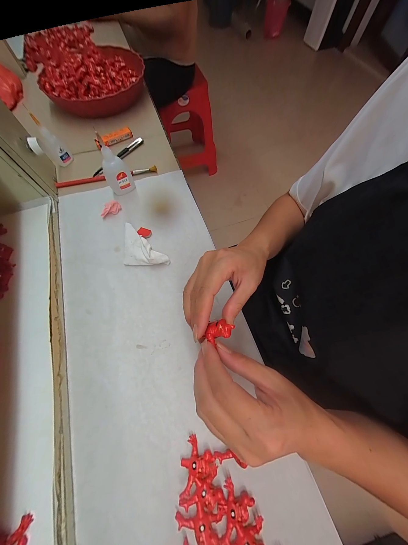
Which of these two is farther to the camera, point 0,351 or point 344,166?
point 0,351

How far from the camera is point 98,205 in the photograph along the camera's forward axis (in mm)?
359

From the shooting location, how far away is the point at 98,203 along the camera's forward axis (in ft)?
1.182

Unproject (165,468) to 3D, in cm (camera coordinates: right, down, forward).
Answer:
(-4.5, 22.4, 21.5)

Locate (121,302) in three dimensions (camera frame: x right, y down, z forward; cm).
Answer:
(-12.5, 4.5, 28.5)

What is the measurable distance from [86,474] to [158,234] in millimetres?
320

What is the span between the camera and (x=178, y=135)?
1.412 metres

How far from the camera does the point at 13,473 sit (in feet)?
0.659

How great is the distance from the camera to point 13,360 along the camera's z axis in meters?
0.242

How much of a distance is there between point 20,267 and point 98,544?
0.346 metres

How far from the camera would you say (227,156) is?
1.381 metres

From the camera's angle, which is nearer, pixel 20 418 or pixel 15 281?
pixel 20 418

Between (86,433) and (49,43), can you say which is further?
(49,43)

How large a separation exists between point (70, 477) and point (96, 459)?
2.6cm

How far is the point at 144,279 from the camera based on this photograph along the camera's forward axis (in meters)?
0.300

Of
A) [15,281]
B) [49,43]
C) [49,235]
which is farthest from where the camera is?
[49,43]

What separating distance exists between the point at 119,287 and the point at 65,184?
250 millimetres

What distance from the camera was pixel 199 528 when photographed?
18.9 centimetres

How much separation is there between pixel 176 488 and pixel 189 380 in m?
0.105

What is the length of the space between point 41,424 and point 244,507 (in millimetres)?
240

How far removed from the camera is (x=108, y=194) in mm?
363

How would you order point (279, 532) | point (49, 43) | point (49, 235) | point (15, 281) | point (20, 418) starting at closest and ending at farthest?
point (279, 532) → point (20, 418) → point (15, 281) → point (49, 235) → point (49, 43)

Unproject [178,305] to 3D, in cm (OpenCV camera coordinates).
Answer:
(-3.9, 5.0, 28.6)
